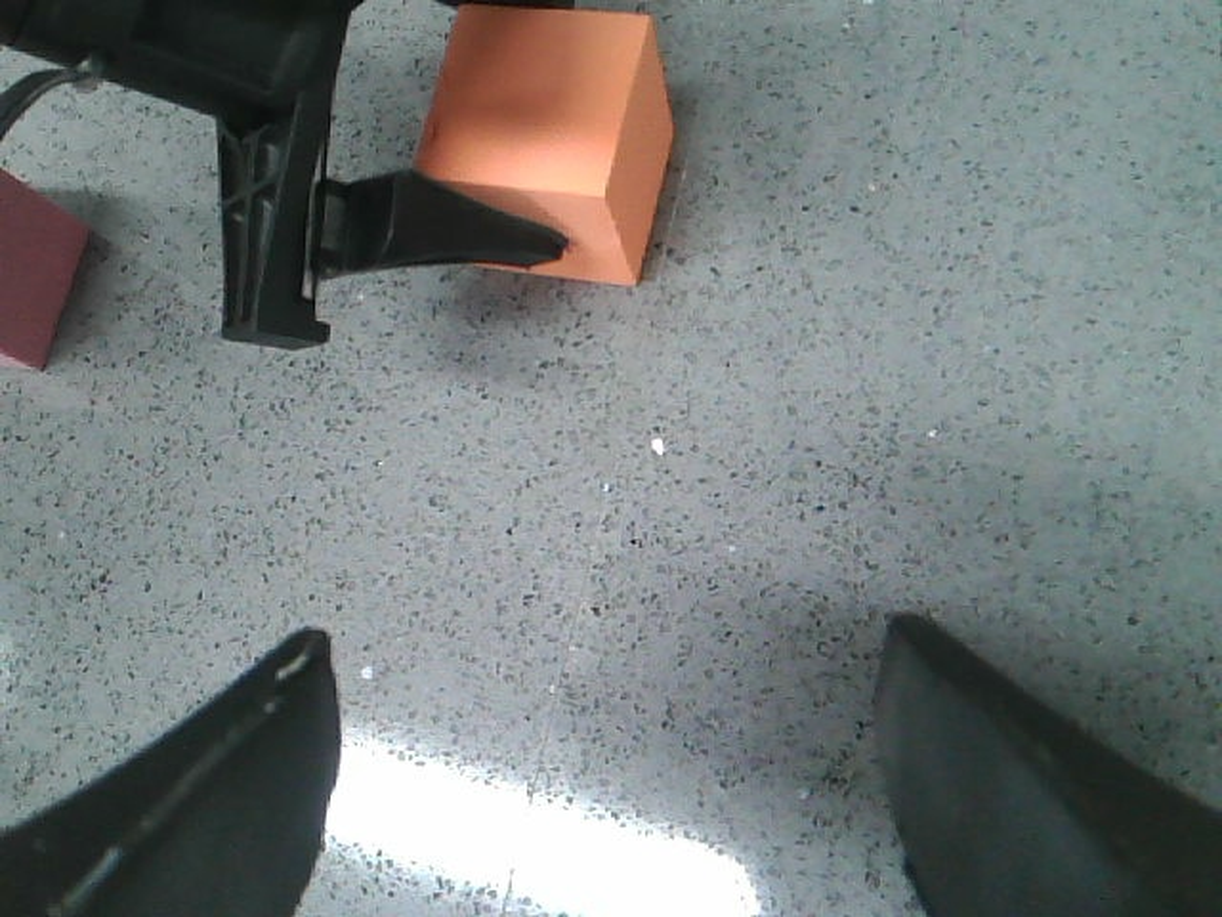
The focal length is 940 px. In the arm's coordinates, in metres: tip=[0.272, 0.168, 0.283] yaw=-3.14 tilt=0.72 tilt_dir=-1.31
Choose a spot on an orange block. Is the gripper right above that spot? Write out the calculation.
Orange block: at (548, 125)
Going straight down, the gripper lands at: (760, 730)
Error right in the image ≈ -0.042 m
Error up in the image ≈ 0.164 m
Image right, in the arm's axes = (cos(yaw), sin(yaw)) = (cos(-3.14), sin(-3.14)) = (-1.000, -0.002)
Image up, in the arm's axes = (-sin(yaw), cos(yaw)) = (0.002, -1.000)
Move = error right * image right + error up * image up = -0.042 * (-1.000, -0.002) + 0.164 * (0.002, -1.000) = (0.042, -0.164) m
Target = tip + move = (0.272, 0.168) + (0.042, -0.164) = (0.314, 0.004) m
Length of the move = sqrt(0.042^2 + (-0.164)^2) = 0.169 m
Lined up (within 0.02 m)? 0.169 >= 0.02, so no
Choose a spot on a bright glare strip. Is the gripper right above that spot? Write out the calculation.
Bright glare strip: at (434, 820)
Going straight down, the gripper lands at: (760, 730)
Error right in the image ≈ -0.097 m
Error up in the image ≈ -0.023 m
Image right, in the arm's axes = (cos(yaw), sin(yaw)) = (cos(-3.14), sin(-3.14)) = (-1.000, -0.002)
Image up, in the arm's axes = (-sin(yaw), cos(yaw)) = (0.002, -1.000)
Move = error right * image right + error up * image up = -0.097 * (-1.000, -0.002) + (-0.023) * (0.002, -1.000) = (0.097, 0.023) m
Target = tip + move = (0.272, 0.168) + (0.097, 0.023) = (0.369, 0.191) m
Length of the move = sqrt(0.097^2 + 0.023^2) = 0.100 m
Lined up (within 0.02 m)? 0.100 >= 0.02, so no
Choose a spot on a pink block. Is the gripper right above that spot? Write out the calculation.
Pink block: at (44, 237)
Going straight down, the gripper lands at: (760, 730)
Error right in the image ≈ -0.241 m
Error up in the image ≈ 0.175 m
Image right, in the arm's axes = (cos(yaw), sin(yaw)) = (cos(-3.14), sin(-3.14)) = (-1.000, -0.002)
Image up, in the arm's axes = (-sin(yaw), cos(yaw)) = (0.002, -1.000)
Move = error right * image right + error up * image up = -0.241 * (-1.000, -0.002) + 0.175 * (0.002, -1.000) = (0.241, -0.175) m
Target = tip + move = (0.272, 0.168) + (0.241, -0.175) = (0.513, -0.007) m
Length of the move = sqrt(0.241^2 + (-0.175)^2) = 0.298 m
Lined up (within 0.02 m)? 0.298 >= 0.02, so no
